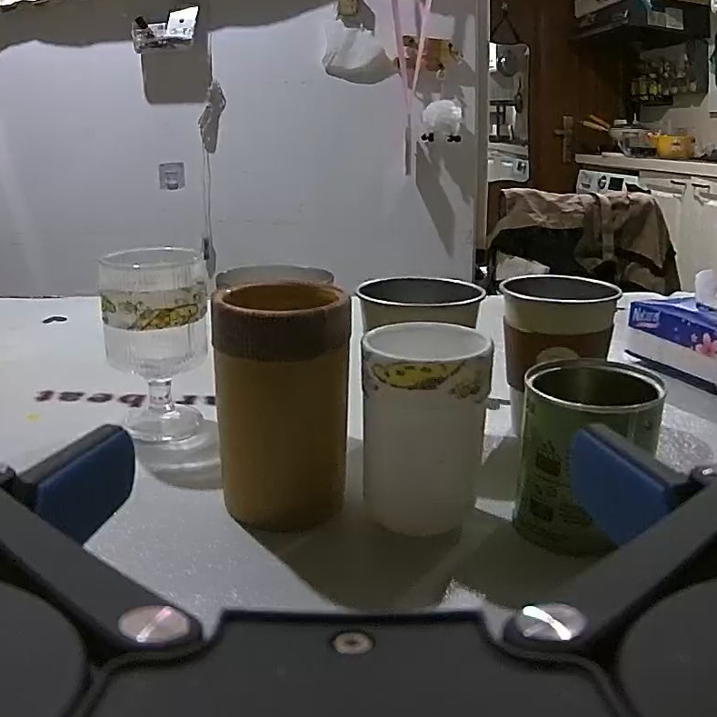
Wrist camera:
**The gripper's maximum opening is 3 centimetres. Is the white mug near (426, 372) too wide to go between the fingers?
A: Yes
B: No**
A

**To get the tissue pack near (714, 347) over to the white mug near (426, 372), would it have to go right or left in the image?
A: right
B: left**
B

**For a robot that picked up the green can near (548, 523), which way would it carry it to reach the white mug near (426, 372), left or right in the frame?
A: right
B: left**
B

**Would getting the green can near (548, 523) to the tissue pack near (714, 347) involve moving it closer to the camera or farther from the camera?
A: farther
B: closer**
A

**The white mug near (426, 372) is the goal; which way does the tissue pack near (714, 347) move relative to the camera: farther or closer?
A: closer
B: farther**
A

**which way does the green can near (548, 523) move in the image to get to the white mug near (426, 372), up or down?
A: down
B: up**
B

